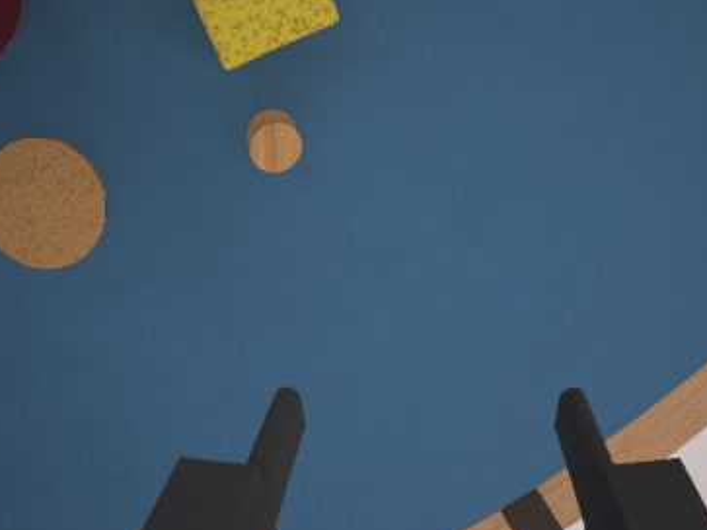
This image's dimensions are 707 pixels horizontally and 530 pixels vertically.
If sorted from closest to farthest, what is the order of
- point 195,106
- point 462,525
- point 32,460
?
point 195,106
point 32,460
point 462,525

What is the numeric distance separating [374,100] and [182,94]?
0.112 m

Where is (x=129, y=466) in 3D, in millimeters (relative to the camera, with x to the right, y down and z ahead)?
(-209, 177, 404)

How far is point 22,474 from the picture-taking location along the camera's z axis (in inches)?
14.76

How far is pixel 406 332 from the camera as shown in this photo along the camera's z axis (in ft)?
1.318

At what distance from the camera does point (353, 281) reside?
1.180ft

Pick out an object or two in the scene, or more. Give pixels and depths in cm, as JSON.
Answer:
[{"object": "cylinder", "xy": [273, 141], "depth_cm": 26.1}, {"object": "coaster", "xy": [41, 201], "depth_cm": 26.1}]

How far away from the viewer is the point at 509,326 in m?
0.434

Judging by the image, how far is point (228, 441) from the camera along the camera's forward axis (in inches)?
16.46

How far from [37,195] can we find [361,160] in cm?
20.0

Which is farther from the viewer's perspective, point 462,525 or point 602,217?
point 462,525

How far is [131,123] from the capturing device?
0.847ft

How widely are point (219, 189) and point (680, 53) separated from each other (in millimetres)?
357

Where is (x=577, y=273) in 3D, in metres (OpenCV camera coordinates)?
(0.200, 0.007, 0.421)

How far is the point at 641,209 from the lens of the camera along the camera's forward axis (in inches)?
15.69

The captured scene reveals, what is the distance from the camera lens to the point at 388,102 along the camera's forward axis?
0.292 metres

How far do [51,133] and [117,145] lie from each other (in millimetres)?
41
